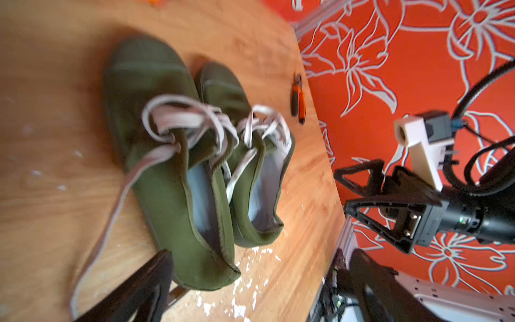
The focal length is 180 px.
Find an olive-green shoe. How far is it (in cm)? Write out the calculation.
Pixel: (179, 189)
Edge pixels: (131, 38), (235, 279)
Size in pixels = sqrt((235 - 131)^2 + (279 - 38)^2) = 262 px
Actual size: about 25.5 cm
Distance = focal length * actual size / size in pixels = 180 * 25.5 / 262 = 17.5 cm
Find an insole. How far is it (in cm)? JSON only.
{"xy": [204, 206], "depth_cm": 19.2}
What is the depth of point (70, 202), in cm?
15.0
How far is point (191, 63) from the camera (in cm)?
27.5
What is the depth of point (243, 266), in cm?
27.5
